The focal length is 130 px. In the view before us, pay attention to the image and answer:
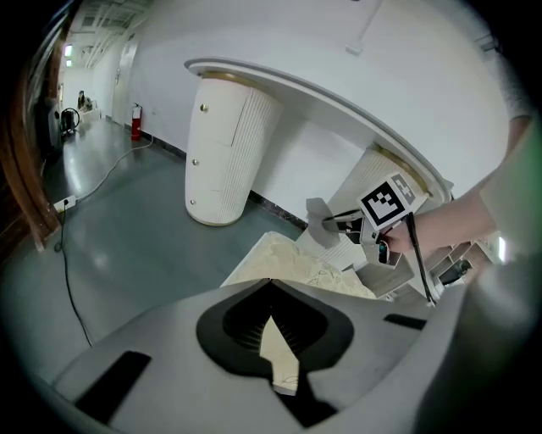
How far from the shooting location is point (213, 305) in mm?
64

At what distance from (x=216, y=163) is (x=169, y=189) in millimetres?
610

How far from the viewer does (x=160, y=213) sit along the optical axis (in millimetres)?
648

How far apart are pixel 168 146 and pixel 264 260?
67.75 inches

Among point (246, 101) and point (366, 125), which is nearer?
point (366, 125)

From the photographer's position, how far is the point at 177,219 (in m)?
0.674

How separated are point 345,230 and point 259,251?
0.598ft

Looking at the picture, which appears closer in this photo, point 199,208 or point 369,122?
point 369,122

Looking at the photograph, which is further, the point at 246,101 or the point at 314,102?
the point at 246,101

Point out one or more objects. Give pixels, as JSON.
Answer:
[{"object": "red fire extinguisher", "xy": [136, 124]}]

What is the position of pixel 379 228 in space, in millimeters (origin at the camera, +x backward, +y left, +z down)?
(-168, -174, 18)

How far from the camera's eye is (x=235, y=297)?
0.249ft

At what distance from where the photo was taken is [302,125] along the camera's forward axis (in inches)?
27.83

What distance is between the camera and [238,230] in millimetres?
820

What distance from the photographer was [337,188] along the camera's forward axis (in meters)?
0.836

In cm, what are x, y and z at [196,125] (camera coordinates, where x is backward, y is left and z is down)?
(-41.1, 30.1, -37.0)

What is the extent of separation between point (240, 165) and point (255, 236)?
46.8cm

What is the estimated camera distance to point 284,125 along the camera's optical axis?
0.739m
